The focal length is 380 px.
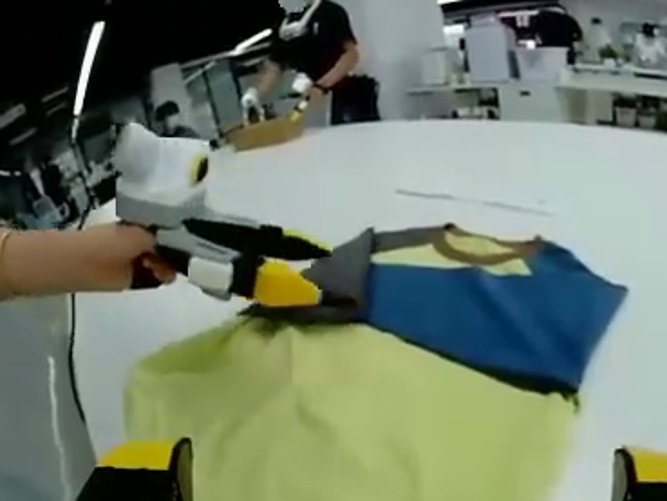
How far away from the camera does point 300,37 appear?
150.4 centimetres

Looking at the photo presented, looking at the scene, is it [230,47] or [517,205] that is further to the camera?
[230,47]

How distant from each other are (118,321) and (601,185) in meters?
0.744

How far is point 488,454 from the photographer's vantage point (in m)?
0.191

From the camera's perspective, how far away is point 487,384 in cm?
24.0

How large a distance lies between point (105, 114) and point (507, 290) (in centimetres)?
553.4

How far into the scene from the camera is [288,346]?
1.115ft

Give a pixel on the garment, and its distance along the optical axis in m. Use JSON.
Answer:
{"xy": [394, 384], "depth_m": 0.268}

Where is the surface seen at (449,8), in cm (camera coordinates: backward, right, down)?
(-473.7, 157.3, -367.1)

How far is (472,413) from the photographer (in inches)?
8.78

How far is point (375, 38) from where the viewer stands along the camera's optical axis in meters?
2.594

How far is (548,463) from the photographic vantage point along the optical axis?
170 mm

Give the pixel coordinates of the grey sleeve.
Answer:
(337,279)

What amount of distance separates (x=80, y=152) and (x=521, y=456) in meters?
5.499

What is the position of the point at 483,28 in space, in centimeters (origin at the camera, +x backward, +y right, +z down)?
(-206.1, 91.4, -147.3)

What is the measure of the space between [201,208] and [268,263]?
0.090 meters

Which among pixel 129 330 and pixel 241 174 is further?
pixel 241 174

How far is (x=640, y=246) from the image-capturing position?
12.56 inches

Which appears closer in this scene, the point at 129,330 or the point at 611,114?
the point at 129,330

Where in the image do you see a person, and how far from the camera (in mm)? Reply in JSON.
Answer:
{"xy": [313, 40], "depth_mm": 1512}
